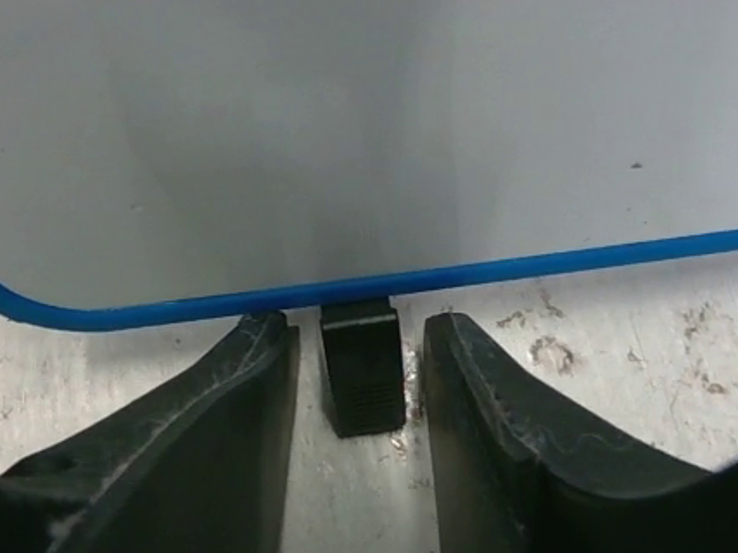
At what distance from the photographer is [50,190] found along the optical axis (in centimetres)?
10.4

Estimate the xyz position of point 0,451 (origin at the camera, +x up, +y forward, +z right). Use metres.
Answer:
(-0.033, 0.145, -0.070)

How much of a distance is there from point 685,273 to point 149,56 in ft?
0.393

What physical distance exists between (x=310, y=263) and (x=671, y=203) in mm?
61

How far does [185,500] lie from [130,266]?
60mm

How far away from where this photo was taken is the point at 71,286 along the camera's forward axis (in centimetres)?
12.2

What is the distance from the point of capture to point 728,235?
0.135 m

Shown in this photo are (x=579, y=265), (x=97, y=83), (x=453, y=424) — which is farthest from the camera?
(x=579, y=265)

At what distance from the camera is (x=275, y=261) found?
0.124m

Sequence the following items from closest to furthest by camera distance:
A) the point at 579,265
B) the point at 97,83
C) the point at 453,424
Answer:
the point at 97,83, the point at 453,424, the point at 579,265

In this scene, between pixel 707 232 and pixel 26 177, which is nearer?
pixel 26 177

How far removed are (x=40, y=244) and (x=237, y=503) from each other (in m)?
0.051

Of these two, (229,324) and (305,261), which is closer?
(305,261)

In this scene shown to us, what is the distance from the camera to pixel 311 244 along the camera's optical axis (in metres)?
0.121

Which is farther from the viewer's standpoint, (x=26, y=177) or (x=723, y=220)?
(x=723, y=220)

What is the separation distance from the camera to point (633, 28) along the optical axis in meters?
0.094

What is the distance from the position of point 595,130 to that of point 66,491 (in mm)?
83

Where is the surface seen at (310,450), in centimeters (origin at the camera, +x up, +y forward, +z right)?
(-3.3, 14.6, -1.1)

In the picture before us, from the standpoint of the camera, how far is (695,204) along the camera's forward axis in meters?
0.126

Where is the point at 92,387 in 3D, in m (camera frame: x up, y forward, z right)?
(-0.022, 0.149, -0.054)

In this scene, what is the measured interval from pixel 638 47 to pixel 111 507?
0.274 ft

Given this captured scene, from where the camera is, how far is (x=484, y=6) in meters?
0.088

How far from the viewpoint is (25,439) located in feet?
0.478
